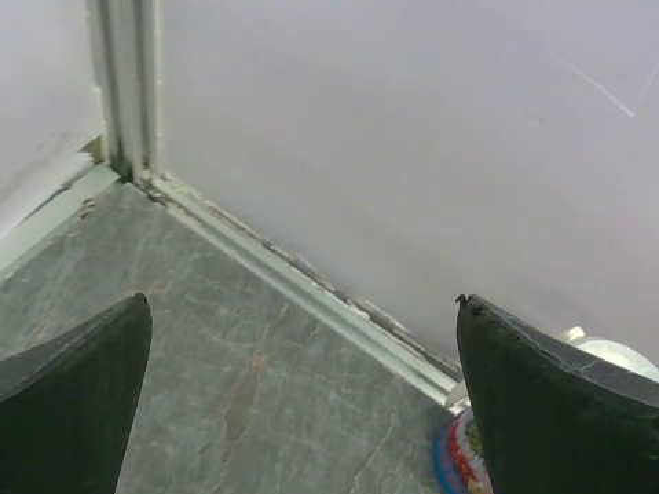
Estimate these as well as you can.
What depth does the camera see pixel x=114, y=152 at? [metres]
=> 0.433 m.
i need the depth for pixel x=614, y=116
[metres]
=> 0.244 m.
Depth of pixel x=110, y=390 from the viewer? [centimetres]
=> 11.7 cm.
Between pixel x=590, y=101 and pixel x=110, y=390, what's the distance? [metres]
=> 0.231 m.
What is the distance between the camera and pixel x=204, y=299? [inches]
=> 14.9 in.
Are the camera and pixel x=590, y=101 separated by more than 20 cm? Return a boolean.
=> True
